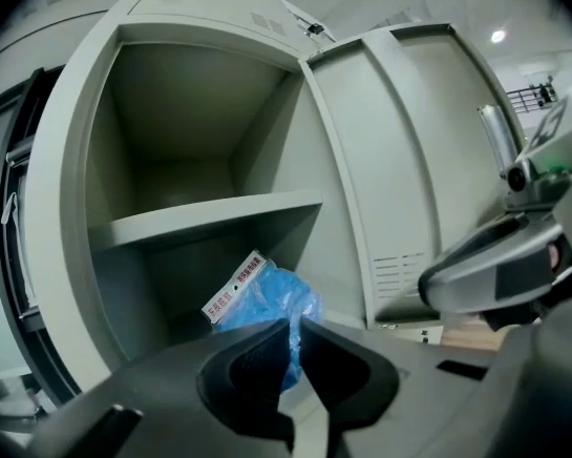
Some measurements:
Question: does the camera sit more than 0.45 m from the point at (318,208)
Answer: No.

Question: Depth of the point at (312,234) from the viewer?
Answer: 27.1 cm, roughly.

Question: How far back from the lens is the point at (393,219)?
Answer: I'd estimate 16.9 cm.

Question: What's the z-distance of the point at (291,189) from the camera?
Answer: It's 29.3 cm away.

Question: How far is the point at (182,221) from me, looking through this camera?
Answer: 12.8 cm.

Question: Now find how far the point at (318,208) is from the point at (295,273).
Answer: Looks like 15.9 cm.

